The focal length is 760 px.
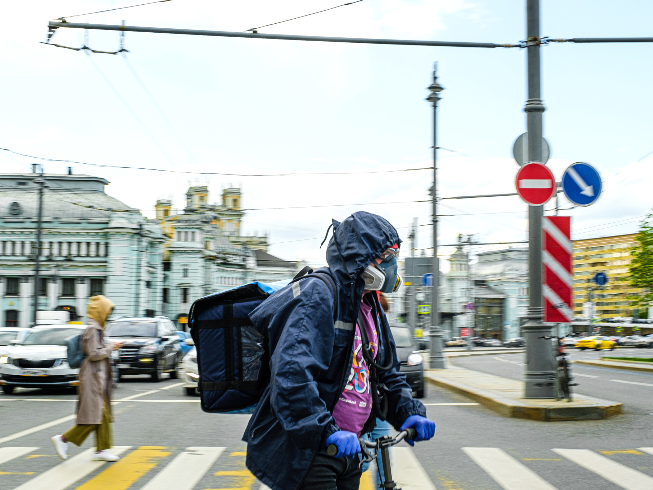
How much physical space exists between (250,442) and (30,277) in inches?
3090

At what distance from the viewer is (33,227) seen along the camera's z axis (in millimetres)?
76232

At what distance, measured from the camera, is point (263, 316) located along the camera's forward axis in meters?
2.95

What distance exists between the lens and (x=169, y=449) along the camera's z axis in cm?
812

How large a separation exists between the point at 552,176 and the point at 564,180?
0.61 ft

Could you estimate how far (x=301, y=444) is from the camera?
8.81 feet

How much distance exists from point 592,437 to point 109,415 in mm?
5478

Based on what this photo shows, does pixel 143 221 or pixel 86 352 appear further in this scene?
pixel 143 221

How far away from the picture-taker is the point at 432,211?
25870mm

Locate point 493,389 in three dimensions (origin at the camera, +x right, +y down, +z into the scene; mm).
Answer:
(3202, 2760, 14474)

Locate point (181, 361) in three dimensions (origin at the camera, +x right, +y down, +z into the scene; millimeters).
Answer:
(-5062, 4059, 26389)

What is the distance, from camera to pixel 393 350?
3301 millimetres

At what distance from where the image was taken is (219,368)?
126 inches

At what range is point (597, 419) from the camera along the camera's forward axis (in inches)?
410

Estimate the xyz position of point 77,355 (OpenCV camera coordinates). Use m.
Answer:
(-2.54, 1.13, 7.75)

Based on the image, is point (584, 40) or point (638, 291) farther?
point (638, 291)

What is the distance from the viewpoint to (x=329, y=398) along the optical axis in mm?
2871

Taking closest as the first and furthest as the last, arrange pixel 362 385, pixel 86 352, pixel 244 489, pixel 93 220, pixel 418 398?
pixel 362 385 < pixel 244 489 < pixel 86 352 < pixel 418 398 < pixel 93 220

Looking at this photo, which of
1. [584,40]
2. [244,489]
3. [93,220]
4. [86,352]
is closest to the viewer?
[244,489]

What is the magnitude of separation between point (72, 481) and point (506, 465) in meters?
3.93

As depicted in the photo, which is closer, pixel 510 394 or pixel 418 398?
pixel 510 394

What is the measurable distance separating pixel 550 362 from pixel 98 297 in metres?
6.87

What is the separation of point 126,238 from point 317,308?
7537 cm
